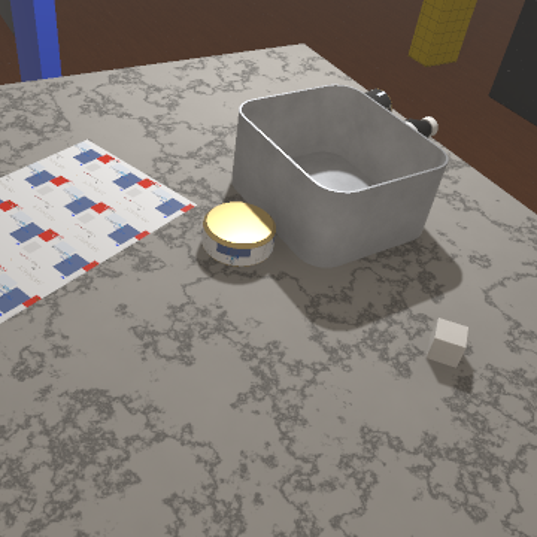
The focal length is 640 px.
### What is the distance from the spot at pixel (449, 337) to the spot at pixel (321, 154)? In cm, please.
38.5 cm.

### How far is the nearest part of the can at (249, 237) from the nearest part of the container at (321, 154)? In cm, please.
1.3 cm.

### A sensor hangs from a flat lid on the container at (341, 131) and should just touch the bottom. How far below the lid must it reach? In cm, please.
10.4 cm.

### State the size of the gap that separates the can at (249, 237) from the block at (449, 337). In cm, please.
20.0 cm.

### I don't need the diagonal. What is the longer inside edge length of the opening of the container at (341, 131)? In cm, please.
21.2 cm.

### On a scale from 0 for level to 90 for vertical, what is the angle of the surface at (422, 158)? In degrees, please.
90°.

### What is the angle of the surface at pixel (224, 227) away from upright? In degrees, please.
90°.

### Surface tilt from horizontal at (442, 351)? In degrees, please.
90°.

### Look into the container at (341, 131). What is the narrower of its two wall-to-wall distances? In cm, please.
18.3 cm.

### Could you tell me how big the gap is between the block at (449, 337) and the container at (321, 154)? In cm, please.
13.4 cm.

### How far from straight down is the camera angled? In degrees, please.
49°.

